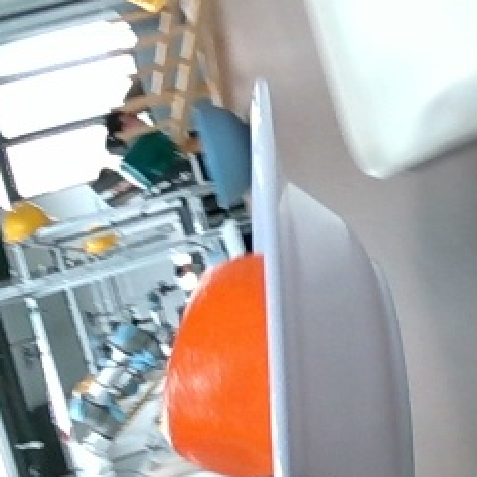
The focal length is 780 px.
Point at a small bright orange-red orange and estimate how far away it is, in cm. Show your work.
Pixel: (216, 373)
Endpoints: (212, 268), (220, 471)
Span in the image = √((220 − 212)² + (471 − 268)²) = 203 px
Real span ≈ 5.7 cm
Depth = focal length × real span ÷ span in the image = 780 × 5.7 ÷ 203 = 21.9 cm
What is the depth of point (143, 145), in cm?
108.9
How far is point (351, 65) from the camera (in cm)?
39.1
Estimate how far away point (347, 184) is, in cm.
51.9
